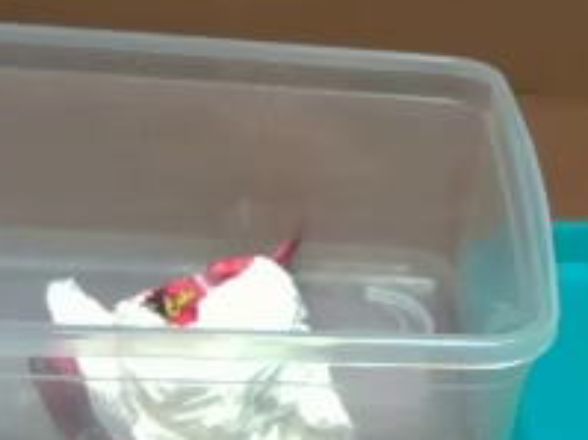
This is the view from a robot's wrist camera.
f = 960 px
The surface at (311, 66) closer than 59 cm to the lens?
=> yes
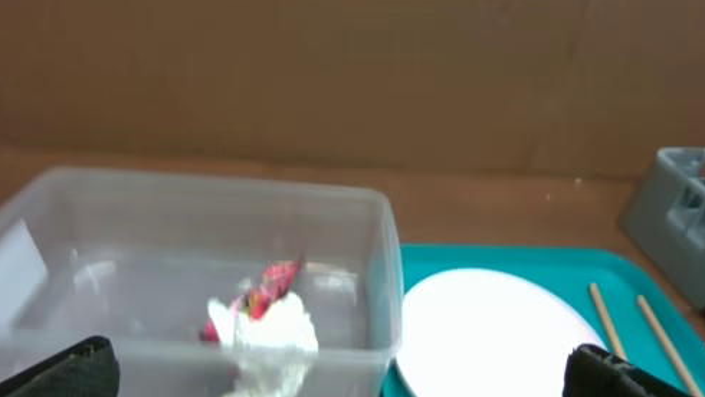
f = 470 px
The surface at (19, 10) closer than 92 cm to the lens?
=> yes
